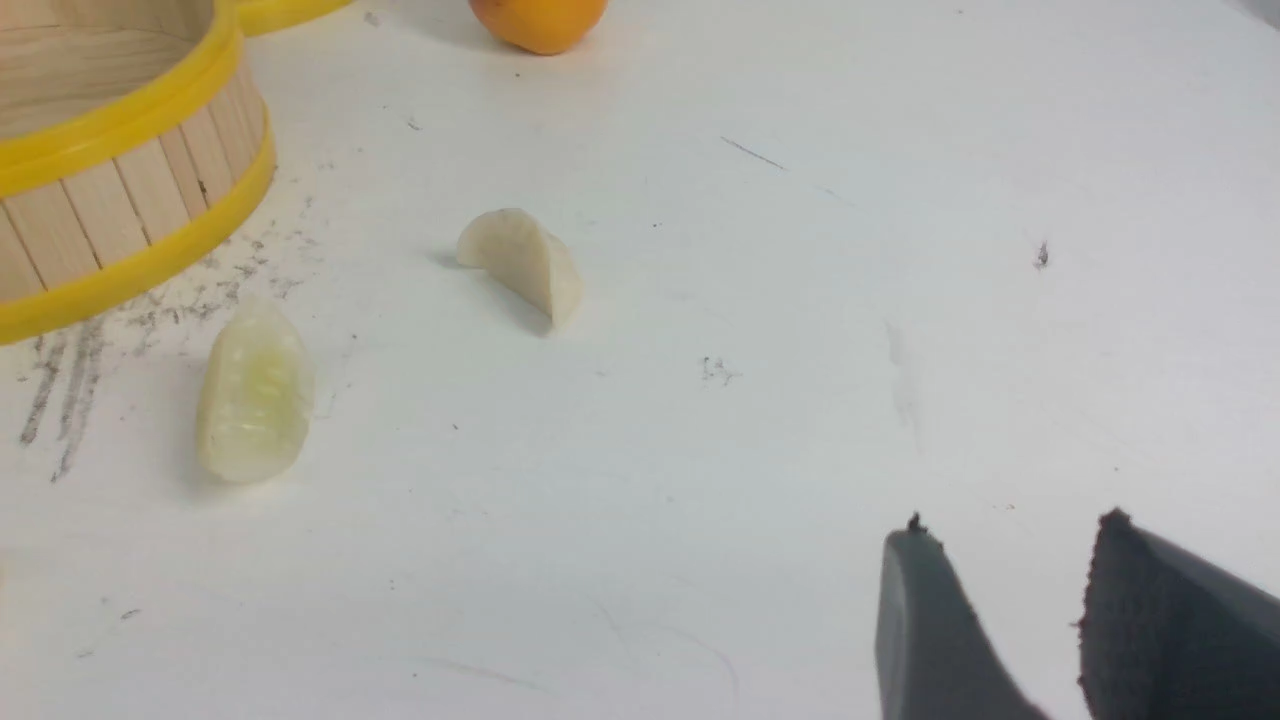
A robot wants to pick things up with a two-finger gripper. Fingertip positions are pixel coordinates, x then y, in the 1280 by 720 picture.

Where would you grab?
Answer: [[178, 413], [338, 402]]

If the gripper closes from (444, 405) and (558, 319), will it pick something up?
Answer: No

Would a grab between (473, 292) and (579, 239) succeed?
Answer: Yes

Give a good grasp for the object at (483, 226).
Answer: [[476, 308], [586, 237]]

